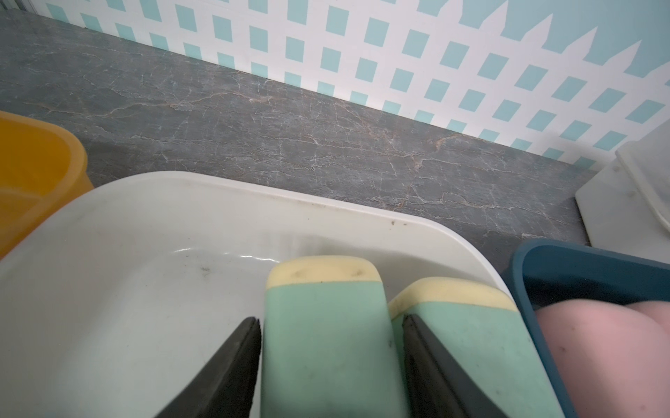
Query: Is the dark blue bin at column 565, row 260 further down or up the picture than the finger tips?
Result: up
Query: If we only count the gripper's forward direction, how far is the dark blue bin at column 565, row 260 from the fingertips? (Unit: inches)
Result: 3.0 in
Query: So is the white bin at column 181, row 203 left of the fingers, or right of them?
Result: left
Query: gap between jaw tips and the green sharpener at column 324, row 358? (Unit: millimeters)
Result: 14 mm
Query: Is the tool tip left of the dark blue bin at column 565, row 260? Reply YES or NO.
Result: YES
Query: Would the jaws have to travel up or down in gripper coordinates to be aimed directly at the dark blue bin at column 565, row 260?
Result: down
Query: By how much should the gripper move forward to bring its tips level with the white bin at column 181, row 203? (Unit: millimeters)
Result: 72 mm
